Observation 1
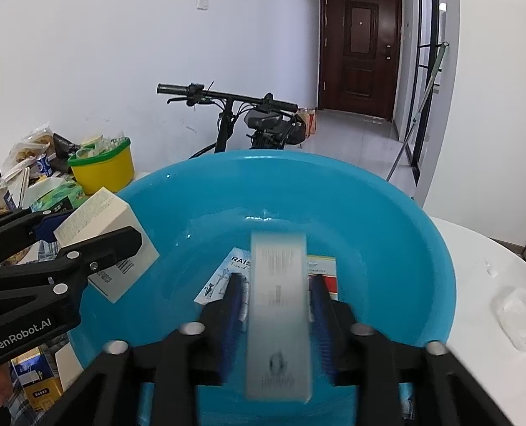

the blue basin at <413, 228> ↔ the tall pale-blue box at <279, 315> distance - 18 cm
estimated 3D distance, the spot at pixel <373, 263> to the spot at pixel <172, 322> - 22 cm
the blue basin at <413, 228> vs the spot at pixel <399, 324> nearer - The spot at pixel <399, 324>
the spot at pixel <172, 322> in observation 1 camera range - 24 cm
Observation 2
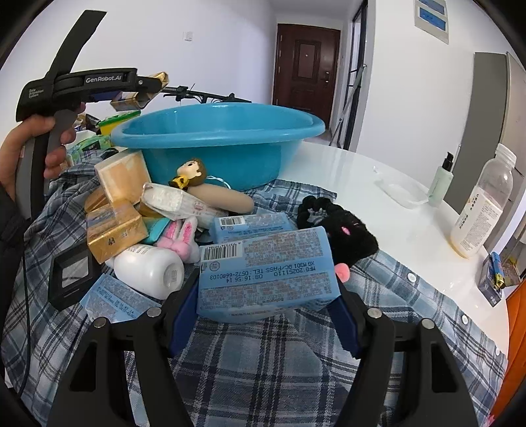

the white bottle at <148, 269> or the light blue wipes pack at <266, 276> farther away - The white bottle
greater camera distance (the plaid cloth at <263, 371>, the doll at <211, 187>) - The doll
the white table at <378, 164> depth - 44 cm
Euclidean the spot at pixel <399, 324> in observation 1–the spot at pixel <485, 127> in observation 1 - 141 cm
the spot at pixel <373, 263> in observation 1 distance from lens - 25 cm
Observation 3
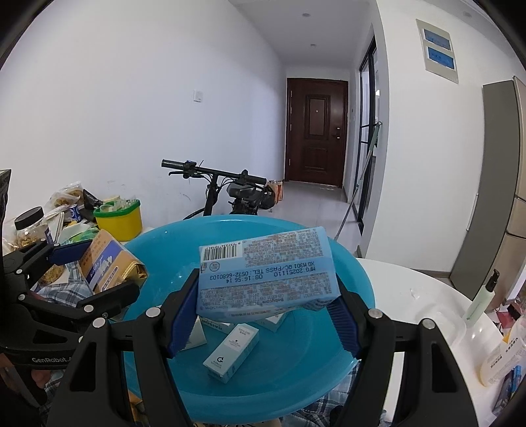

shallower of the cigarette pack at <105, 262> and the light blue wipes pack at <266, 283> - The light blue wipes pack
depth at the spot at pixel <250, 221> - 37 cm
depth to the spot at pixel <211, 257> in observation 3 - 11 cm
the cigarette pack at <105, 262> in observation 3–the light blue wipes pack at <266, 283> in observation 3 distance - 14 cm
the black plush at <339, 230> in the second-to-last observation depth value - 16 cm
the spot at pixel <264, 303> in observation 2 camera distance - 9 cm
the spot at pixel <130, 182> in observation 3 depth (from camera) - 81 cm
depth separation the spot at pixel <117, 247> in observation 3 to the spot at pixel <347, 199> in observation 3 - 315 cm
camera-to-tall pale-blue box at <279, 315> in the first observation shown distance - 10 cm
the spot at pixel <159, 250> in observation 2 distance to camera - 13 cm
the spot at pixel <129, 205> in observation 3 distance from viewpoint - 45 cm
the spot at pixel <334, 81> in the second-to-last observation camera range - 303 cm
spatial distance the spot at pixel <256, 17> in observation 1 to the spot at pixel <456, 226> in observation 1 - 183 cm
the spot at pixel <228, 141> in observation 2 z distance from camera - 17 cm
